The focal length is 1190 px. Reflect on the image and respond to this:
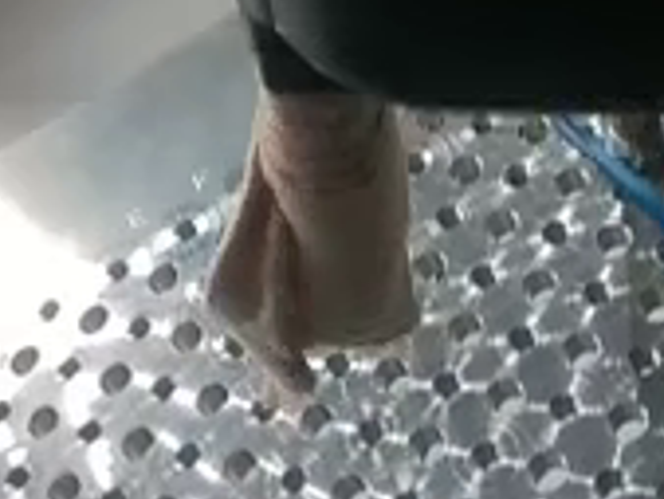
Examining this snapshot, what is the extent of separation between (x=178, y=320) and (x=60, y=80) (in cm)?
113.2

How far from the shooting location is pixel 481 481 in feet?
0.825

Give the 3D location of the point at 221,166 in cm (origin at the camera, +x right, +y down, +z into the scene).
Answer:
(-2.9, -2.2, 32.3)

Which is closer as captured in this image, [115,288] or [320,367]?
[320,367]

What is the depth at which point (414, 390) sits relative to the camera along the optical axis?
268 mm

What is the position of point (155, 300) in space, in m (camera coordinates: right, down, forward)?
(-0.044, 0.013, 0.308)

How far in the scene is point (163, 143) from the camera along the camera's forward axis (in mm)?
335

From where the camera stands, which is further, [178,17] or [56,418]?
[178,17]

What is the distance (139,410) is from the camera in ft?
0.962

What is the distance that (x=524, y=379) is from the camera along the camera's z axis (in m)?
0.259

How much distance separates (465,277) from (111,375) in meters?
0.090

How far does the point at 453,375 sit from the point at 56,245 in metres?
0.121

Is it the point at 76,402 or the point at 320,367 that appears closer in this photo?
the point at 320,367

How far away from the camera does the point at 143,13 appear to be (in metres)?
1.396

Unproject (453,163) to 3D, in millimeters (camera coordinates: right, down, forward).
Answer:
(30, -22, 295)

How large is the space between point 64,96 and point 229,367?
112.8 cm

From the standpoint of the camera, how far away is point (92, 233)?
12.89 inches

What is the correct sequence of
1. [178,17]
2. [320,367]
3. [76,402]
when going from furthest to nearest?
[178,17] → [76,402] → [320,367]

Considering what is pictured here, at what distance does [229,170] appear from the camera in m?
0.321

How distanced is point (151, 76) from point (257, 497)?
13.5cm

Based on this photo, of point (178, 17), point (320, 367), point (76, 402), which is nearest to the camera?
point (320, 367)

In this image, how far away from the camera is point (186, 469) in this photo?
0.921 feet

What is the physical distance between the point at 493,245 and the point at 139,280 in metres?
0.093
